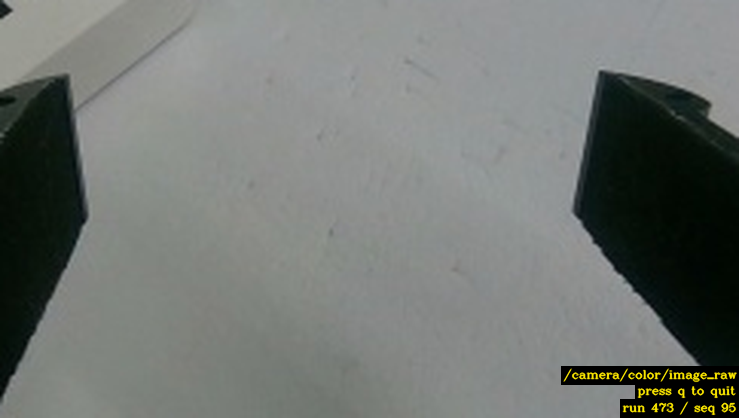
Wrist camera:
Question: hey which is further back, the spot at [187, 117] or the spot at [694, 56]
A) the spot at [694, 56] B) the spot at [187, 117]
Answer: A

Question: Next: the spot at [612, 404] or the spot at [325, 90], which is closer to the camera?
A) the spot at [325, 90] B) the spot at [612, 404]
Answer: B

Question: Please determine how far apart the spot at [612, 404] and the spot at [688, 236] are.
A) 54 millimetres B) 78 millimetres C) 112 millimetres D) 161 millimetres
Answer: C

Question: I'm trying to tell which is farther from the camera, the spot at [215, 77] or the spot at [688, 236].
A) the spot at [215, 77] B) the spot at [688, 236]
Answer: A

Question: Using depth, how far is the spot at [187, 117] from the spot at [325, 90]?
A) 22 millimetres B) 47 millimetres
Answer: B

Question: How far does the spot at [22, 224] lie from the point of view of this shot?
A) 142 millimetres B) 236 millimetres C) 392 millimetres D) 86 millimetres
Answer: D

